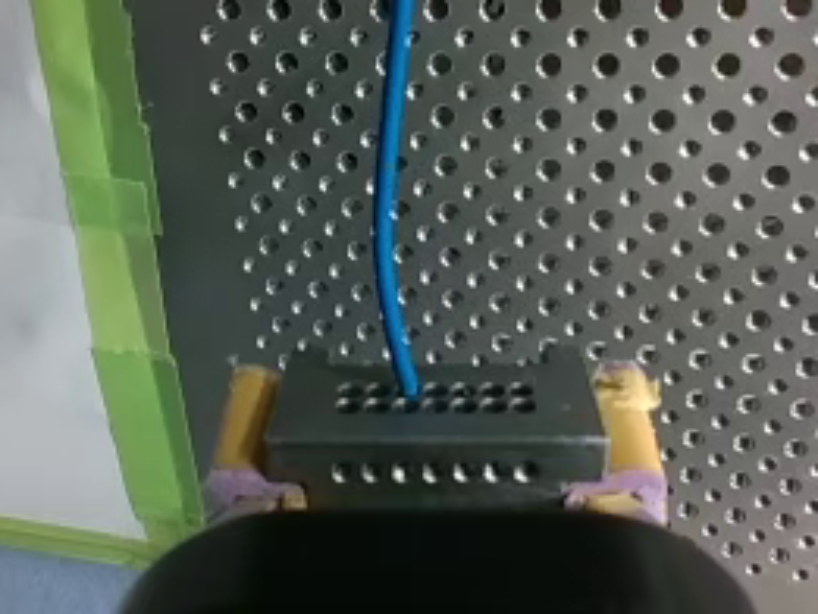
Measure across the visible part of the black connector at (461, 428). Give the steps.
Actual size: about 3.9 cm
Endpoints: (266, 436), (598, 424)
Size in the image = sqrt((598 - 266)^2 + (436 - 424)^2) = 332 px
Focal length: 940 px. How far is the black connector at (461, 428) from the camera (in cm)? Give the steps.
Depth = focal length * actual size / size in the image = 940 * 3.9 / 332 = 11.0 cm
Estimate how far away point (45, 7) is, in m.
0.370
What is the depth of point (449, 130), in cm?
35.3
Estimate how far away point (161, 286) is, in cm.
42.3
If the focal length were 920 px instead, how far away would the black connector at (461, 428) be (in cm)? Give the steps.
Depth = focal length * actual size / size in the image = 920 * 3.9 / 332 = 10.8 cm
